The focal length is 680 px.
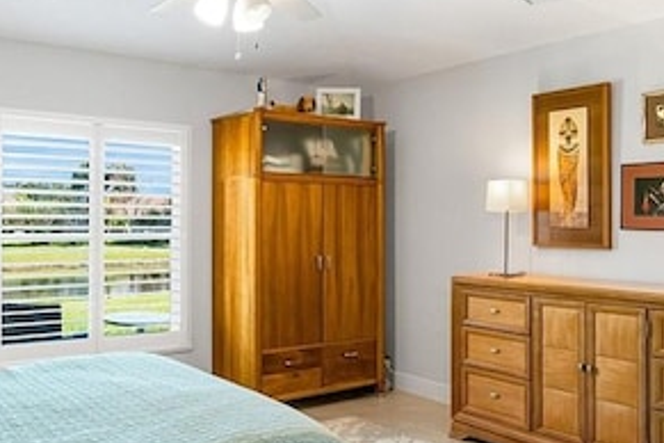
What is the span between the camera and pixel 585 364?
3564 millimetres

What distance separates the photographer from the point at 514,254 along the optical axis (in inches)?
181

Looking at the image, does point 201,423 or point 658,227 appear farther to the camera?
point 658,227

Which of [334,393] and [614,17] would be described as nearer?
[614,17]

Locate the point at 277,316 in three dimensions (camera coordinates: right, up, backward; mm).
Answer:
(-390, -661, -4742)

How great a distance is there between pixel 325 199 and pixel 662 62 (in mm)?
2333

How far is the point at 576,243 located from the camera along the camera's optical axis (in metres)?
4.18

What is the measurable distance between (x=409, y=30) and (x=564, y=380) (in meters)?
2.21

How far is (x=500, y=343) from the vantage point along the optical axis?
3964 mm

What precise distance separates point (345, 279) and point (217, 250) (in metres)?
0.98

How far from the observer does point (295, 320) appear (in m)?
4.83

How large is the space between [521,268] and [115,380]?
9.38 feet

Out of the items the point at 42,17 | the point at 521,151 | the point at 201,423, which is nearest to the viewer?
the point at 201,423

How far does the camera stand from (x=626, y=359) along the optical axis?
3401 mm

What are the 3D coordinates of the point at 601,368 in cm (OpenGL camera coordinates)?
(137, -75, -350)

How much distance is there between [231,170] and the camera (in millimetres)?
4871

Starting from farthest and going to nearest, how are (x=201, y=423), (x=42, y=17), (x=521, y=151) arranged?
1. (x=521, y=151)
2. (x=42, y=17)
3. (x=201, y=423)

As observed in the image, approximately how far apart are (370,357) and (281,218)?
134cm

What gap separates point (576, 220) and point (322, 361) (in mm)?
2032

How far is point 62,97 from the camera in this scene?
4.42 m

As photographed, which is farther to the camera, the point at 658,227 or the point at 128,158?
the point at 128,158

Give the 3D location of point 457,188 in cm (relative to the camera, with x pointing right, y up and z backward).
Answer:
(91, 25, -498)

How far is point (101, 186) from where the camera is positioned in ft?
15.0
